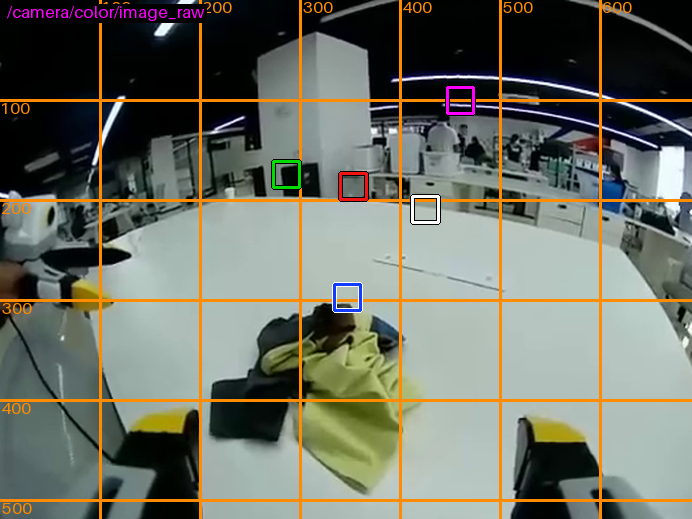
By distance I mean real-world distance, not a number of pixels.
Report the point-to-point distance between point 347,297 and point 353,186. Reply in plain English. It comes to 2.623 m.
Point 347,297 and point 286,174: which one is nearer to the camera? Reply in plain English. Point 347,297 is nearer the lens.
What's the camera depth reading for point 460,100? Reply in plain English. Close to 5.213 m.
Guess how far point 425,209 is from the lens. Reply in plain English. 1.139 m from the camera.
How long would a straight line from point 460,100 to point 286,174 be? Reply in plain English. approx 4.851 m
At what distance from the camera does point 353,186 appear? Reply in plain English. Depth: 2.962 m.
